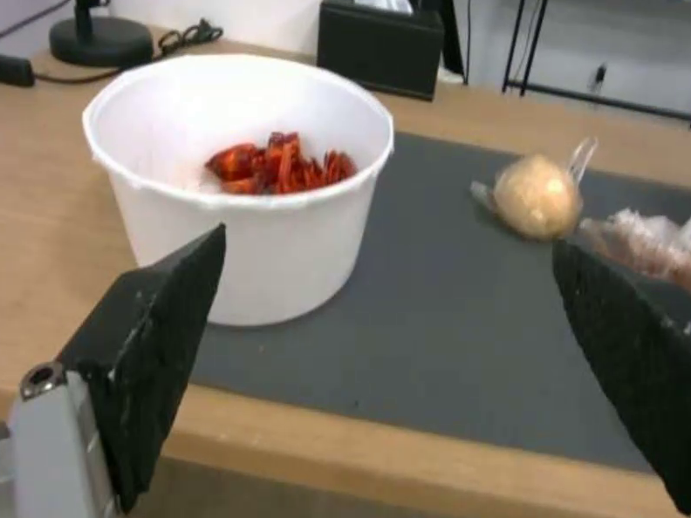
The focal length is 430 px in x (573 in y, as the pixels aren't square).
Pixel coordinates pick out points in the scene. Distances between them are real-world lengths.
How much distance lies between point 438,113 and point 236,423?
52.1 cm

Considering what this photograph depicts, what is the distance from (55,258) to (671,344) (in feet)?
1.293

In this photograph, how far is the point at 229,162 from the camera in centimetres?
42.0

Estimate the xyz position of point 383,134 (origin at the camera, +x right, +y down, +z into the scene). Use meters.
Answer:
(0.031, -0.077, 0.349)

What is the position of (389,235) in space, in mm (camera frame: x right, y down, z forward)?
(43, -17, 413)

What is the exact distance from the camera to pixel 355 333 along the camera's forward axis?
12.56 inches

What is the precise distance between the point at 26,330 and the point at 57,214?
0.119 meters

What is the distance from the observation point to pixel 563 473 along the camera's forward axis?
0.261 metres

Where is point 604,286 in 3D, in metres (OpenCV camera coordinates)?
(0.061, 0.005, 0.098)

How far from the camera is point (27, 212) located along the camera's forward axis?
37.6cm

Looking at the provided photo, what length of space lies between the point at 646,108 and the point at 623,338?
358.8cm

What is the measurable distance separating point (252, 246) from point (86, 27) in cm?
57.5

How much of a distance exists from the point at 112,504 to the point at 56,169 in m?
0.443

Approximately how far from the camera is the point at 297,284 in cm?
29.7

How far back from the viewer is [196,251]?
110 mm

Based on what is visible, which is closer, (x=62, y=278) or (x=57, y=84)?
(x=62, y=278)

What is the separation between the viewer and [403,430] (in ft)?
0.889

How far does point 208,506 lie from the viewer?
3.427 feet

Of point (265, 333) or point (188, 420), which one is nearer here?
point (188, 420)

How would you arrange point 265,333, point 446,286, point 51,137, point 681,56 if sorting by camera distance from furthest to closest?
point 681,56 → point 51,137 → point 446,286 → point 265,333

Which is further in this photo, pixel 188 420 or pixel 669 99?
pixel 669 99

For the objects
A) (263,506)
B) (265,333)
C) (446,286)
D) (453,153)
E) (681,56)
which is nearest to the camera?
(265,333)

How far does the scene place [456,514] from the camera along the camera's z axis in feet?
0.851
